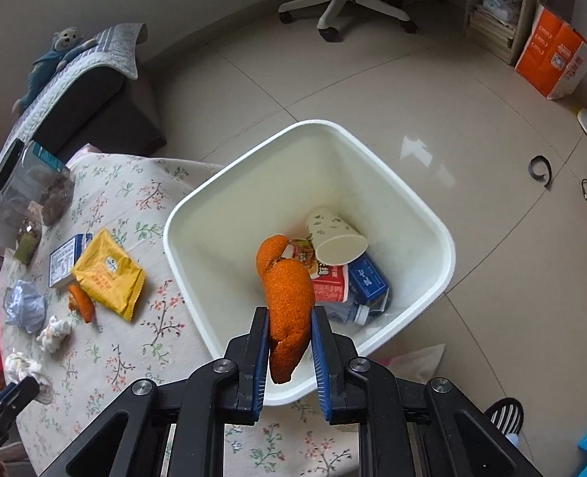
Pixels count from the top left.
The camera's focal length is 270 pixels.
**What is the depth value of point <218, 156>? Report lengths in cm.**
64.9

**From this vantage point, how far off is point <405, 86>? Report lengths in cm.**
62.2

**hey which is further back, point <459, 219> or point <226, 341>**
point <459, 219>

